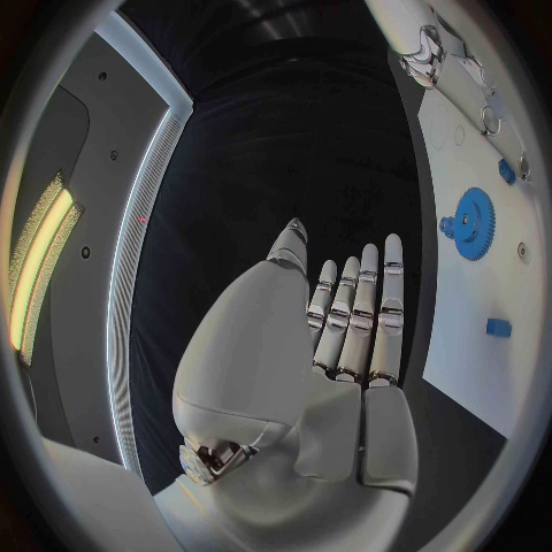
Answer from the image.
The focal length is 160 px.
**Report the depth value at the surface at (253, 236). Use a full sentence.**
In camera coordinates, the surface at (253, 236) has a depth of 26.0 in.

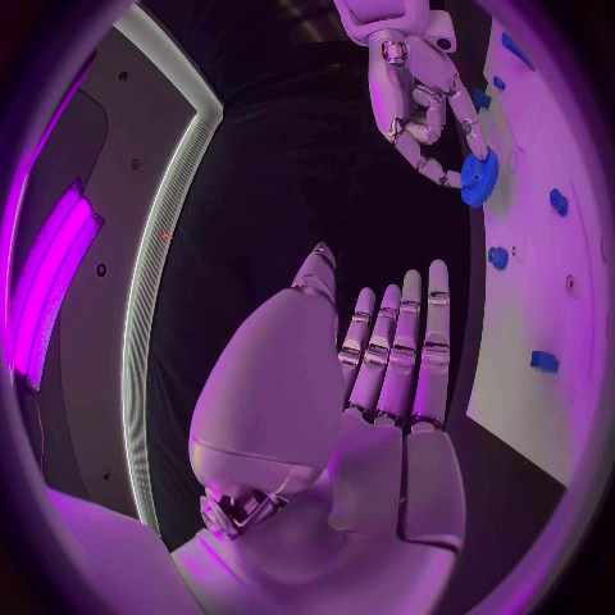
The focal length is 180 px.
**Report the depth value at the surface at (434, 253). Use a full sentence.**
In camera coordinates, the surface at (434, 253) has a depth of 20.3 in.

